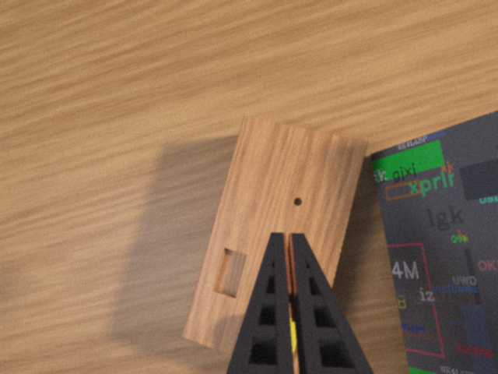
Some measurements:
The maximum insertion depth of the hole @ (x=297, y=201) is 0.7 cm.
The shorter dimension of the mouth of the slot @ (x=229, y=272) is 1.3 cm.
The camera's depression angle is 77 degrees.
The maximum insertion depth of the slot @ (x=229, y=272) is 0.5 cm.
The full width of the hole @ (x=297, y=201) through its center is 0.5 cm.
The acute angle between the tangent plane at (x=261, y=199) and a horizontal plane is 0 degrees.
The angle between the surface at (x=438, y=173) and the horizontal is 48 degrees.
